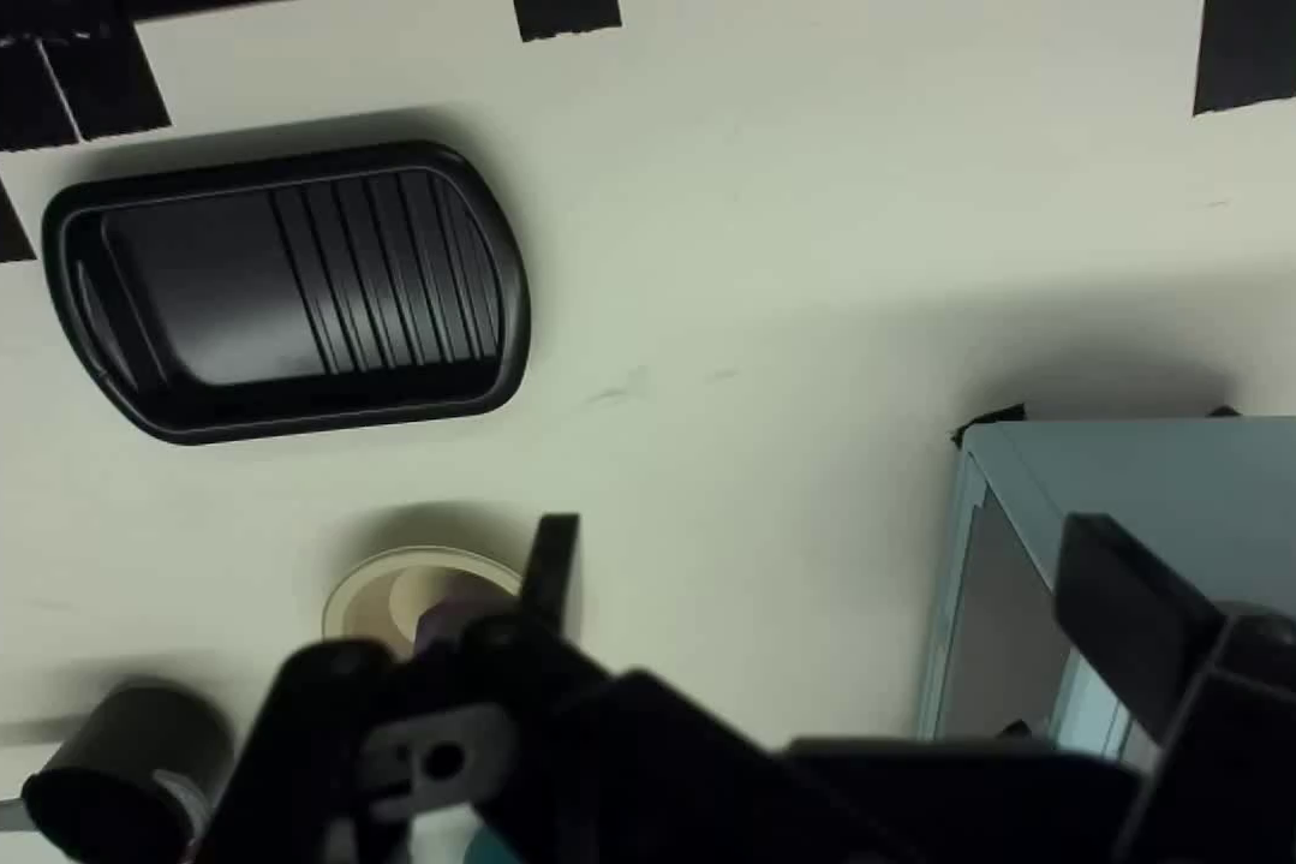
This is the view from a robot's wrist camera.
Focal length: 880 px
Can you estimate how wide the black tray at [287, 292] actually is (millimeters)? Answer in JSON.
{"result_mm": 152}
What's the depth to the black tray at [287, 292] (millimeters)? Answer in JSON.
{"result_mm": 497}
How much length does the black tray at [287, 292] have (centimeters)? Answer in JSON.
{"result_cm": 25.4}
